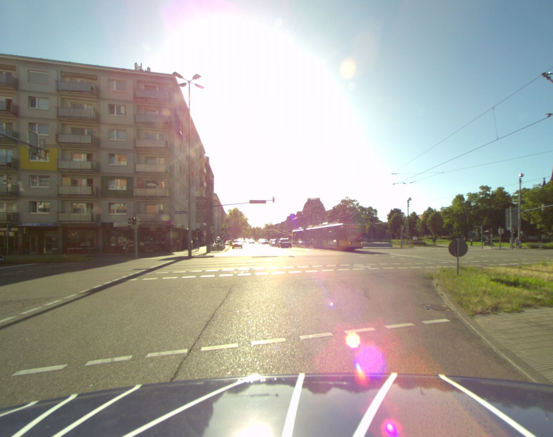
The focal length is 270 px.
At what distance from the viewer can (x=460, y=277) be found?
846 cm

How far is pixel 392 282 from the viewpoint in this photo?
28.2 ft

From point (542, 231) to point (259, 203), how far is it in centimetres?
7616

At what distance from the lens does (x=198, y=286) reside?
31.0 ft

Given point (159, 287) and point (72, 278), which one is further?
point (72, 278)

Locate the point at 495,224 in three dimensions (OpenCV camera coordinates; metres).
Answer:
(62.42, 1.57, 71.49)

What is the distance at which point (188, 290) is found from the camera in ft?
28.6

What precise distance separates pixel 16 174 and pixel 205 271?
104ft

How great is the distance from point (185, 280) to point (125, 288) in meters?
1.98

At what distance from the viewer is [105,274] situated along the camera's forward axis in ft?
44.3

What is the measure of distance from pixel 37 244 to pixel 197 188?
2325 centimetres

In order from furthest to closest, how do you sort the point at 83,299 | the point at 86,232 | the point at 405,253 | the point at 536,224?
the point at 536,224 > the point at 86,232 > the point at 405,253 > the point at 83,299

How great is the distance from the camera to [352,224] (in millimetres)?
29569

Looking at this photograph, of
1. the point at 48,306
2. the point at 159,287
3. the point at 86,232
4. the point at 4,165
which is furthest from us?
the point at 86,232

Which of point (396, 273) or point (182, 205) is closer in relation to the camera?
point (396, 273)

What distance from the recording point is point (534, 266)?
10939 millimetres

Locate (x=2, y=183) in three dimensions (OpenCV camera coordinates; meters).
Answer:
(-28.94, -3.59, 32.57)

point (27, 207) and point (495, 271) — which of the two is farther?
point (27, 207)

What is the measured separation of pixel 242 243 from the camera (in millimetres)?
51563

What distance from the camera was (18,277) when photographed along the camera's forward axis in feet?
44.7

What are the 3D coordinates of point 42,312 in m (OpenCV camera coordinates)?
(-5.52, 2.27, 6.95)

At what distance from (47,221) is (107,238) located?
18.4ft

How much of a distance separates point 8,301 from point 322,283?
30.2 ft
